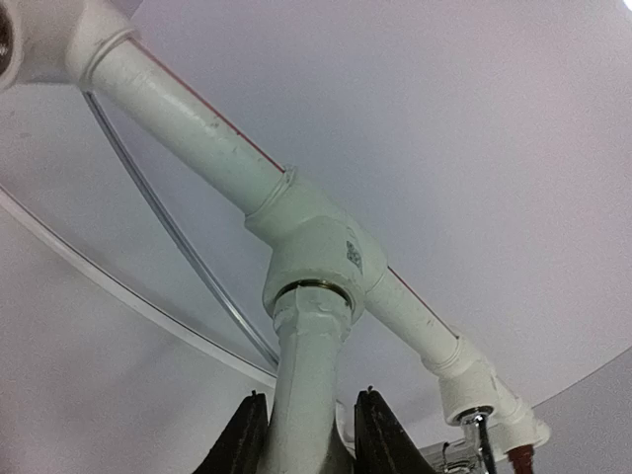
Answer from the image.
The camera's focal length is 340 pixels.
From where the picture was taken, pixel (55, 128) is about 52.9 centimeters away.
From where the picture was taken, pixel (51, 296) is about 37.0 centimeters away.
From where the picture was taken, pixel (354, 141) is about 52.3 centimeters away.
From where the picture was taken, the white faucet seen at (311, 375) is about 9.3 centimeters away.
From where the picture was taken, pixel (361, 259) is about 13.2 centimeters away.
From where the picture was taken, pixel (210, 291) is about 62.4 centimeters away.
